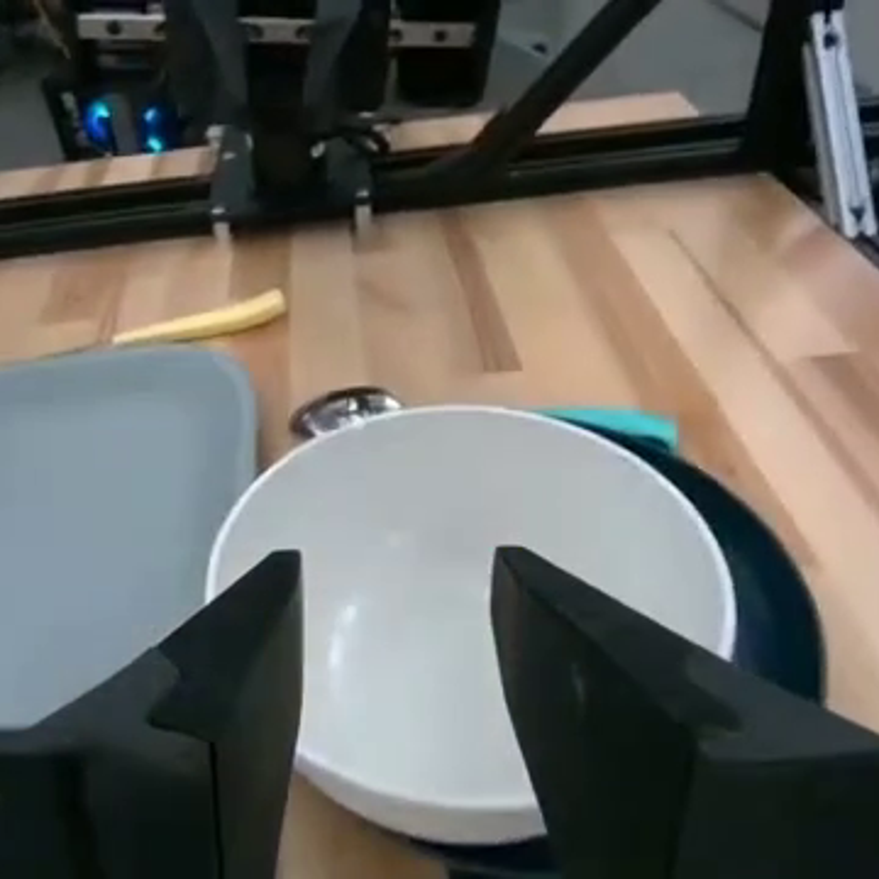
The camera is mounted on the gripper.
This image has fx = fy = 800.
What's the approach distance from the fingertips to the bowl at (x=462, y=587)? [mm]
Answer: Estimated 166 mm.
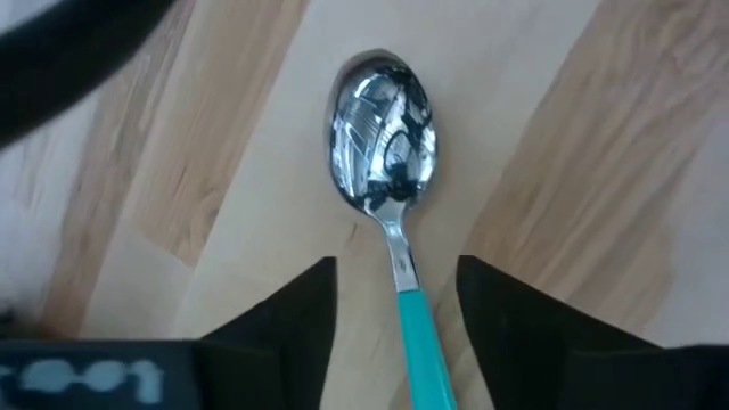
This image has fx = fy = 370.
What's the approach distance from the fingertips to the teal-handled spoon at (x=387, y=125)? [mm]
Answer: Estimated 27 mm.
